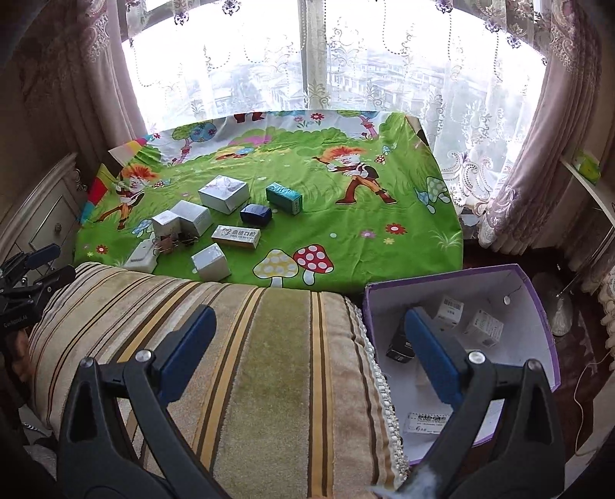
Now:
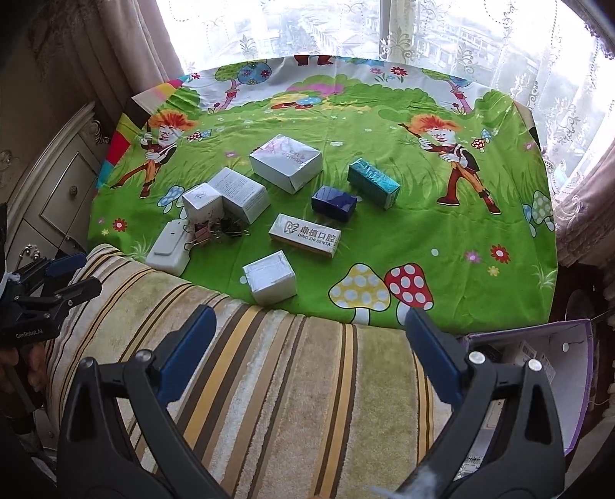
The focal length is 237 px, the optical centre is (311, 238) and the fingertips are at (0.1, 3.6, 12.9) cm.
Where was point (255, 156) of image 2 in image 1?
[202, 191]
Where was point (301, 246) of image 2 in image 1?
[233, 243]
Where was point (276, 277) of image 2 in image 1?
[211, 259]
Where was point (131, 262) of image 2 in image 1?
[111, 267]
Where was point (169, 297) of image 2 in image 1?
[136, 283]
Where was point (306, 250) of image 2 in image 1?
[237, 245]
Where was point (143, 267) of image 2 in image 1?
[121, 269]
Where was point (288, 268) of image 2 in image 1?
[220, 253]
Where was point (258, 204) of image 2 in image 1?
[204, 221]
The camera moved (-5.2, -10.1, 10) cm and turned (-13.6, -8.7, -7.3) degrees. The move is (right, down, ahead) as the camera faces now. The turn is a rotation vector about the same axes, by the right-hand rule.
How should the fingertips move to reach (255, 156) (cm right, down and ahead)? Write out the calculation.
Match in image 1: (202, 191)
Lens distortion: too large to triangulate
Depth ≈ 32.2 cm
Right of the camera ≈ -8.1 cm
Down from the camera ≈ -11.8 cm
From the fingertips = (right, down, depth) − fingertips = (-8.1, -11.8, 32.2) − (0.1, 3.6, 12.9) = (-8.2, -15.4, 19.3) cm
Between the fingers? no
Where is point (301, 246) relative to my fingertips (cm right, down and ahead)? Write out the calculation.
Match in image 1: (233, 243)
Lens distortion: small
Corrected for the turn = (233, 243) rotated by (13.6, 8.7, 7.3) degrees = (273, 179)
Parallax in y = 179 − 246 = -67 px
Pixels from centre = 179 − 238 = -59 px
Depth = (focal length × move down − pixels from centre × move ahead) / parallax = (237 × (-10.1) − (-59) × 10) / (-67) = (-2393.7 − (-590)) / (-67) = -1803.7 / (-67) = 26.9 cm
Right of the camera = (x − centre x) × depth / focal length = (301 − 311) × 26.9 / 237 = -1.1 cm
Down from the camera = (y − centre y) × depth / focal length = (246 − 238) × 26.9 / 237 = 0.9 cm
From the fingertips = (right, down, depth) − fingertips = (-1.1, 0.9, 26.9) − (0.1, 3.6, 12.9) = (-1.2, -2.7, 14.0) cm
Between the fingers? no
